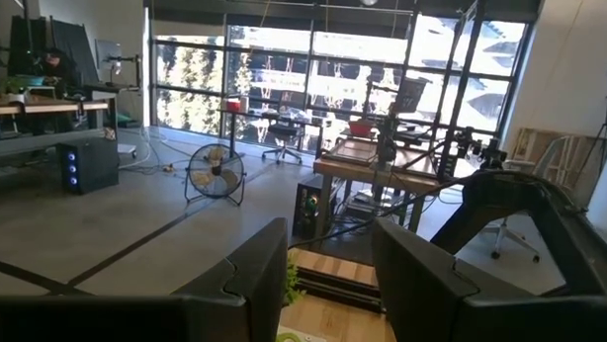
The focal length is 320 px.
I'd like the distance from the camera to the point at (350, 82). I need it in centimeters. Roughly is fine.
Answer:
Somewhere near 443 centimeters.
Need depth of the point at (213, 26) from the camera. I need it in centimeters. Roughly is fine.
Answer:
Depth: 481 centimeters.
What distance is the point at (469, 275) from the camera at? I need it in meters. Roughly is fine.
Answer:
The point at (469, 275) sits about 0.07 meters away.
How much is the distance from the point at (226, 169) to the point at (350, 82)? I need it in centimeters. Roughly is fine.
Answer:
Straight line: 220 centimeters.
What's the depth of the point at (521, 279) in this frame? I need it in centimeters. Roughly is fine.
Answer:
248 centimeters, roughly.
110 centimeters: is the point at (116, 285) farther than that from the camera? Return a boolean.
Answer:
True
